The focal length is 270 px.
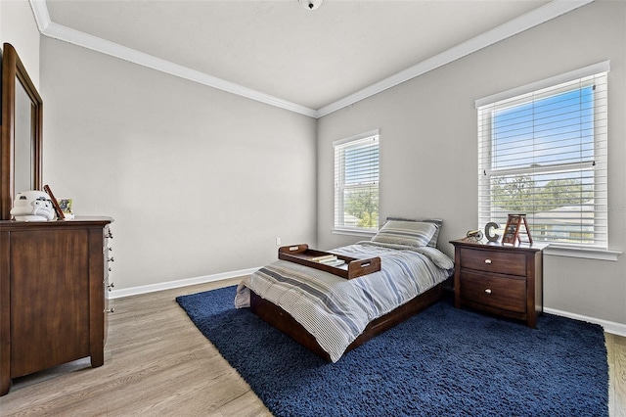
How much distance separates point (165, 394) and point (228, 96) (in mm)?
3530

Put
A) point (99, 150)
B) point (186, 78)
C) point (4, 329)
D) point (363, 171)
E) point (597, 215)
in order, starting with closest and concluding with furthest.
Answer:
point (4, 329) < point (597, 215) < point (99, 150) < point (186, 78) < point (363, 171)

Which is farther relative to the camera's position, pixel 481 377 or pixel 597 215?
pixel 597 215

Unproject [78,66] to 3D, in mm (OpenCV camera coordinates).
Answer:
(-2426, -1474, 2789)

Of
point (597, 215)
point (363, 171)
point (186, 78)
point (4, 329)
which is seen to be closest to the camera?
point (4, 329)

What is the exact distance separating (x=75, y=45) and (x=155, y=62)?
710mm

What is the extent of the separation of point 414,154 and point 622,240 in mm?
1983

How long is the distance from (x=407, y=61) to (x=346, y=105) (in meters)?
1.23

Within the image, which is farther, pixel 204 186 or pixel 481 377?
pixel 204 186

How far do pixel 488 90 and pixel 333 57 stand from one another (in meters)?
1.71

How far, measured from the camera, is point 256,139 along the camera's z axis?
4.12 meters

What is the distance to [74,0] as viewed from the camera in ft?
7.60

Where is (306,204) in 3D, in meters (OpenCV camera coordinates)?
(-0.11, -0.08, 4.79)

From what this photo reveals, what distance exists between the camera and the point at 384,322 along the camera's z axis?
83.3 inches

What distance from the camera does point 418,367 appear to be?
166 centimetres

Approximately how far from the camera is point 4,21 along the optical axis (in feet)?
5.75

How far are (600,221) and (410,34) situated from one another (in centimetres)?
237

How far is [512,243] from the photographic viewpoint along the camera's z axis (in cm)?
234

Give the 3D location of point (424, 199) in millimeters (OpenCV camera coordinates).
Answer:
(1386, -115, 3332)

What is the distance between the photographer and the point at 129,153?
3074 mm

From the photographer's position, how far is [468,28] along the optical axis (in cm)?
267

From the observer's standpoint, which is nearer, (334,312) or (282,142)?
(334,312)

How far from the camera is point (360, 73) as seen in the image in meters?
3.53
